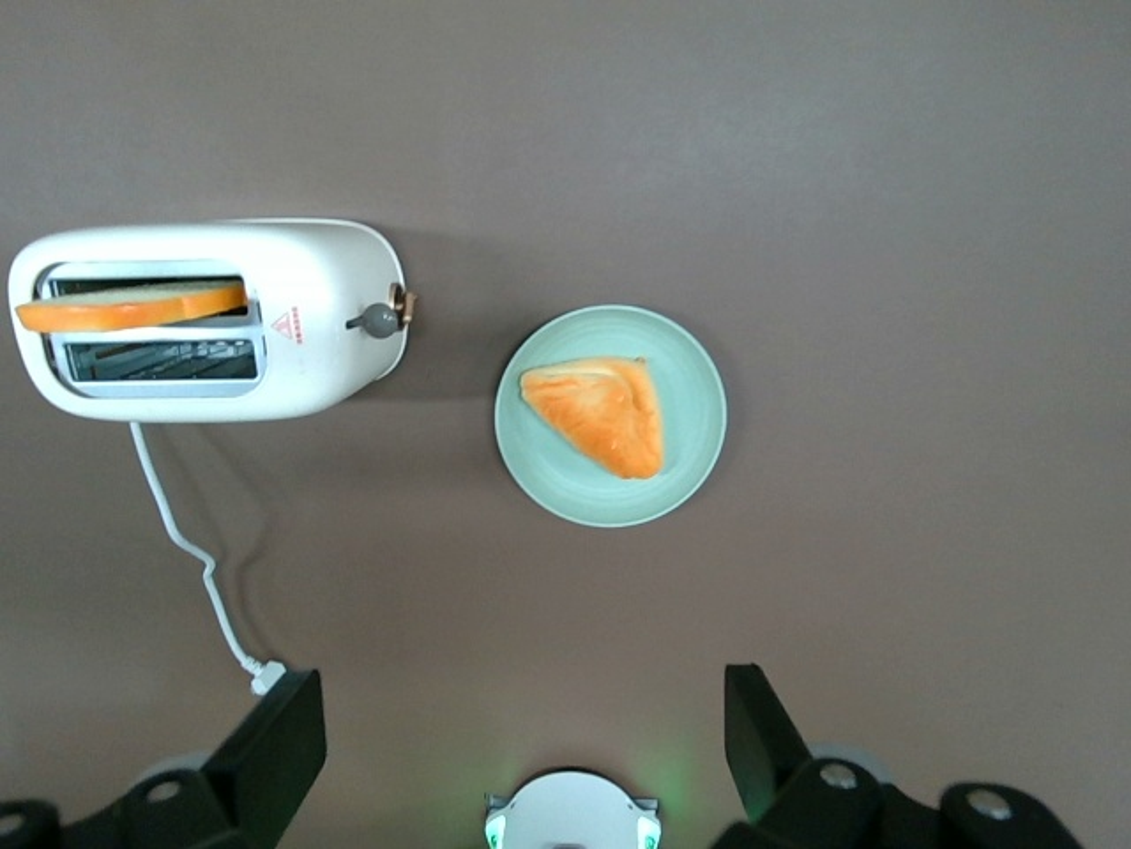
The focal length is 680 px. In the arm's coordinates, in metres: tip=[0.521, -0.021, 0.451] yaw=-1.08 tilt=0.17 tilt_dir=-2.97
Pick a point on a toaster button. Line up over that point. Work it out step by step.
Toaster button: pixel (375, 317)
Where the gripper would land: (590, 339)
Gap right in the image ≈ -0.141 m
Gap up in the image ≈ 0.037 m
Image right, in the arm's axes = (cos(yaw), sin(yaw)) = (cos(-1.08), sin(-1.08)) = (0.471, -0.882)
Image up, in the arm's axes = (-sin(yaw), cos(yaw)) = (0.882, 0.471)
Move = gap right × image right + gap up × image up = -0.141 × (0.471, -0.882) + 0.037 × (0.882, 0.471) = (-0.034, 0.142) m
New position = tip + move = (0.521, -0.021) + (-0.034, 0.142) = (0.487, 0.121) m
Distance to move = √((-0.034)² + 0.142²) = 0.146 m
Lined up to begin with (within 0.02 m)? 0.146 ≥ 0.02, so no
